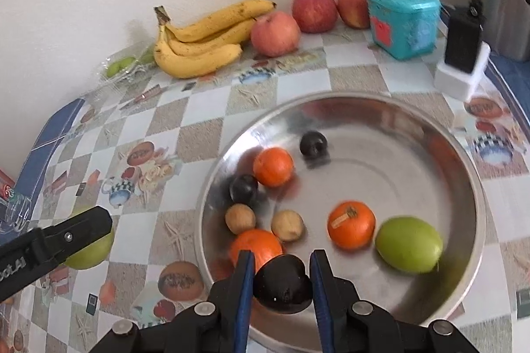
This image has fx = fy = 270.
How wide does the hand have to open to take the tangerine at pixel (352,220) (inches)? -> around 1.4 in
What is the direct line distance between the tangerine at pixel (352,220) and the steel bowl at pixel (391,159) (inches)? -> around 3.5 in
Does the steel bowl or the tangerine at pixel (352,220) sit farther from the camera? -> the steel bowl
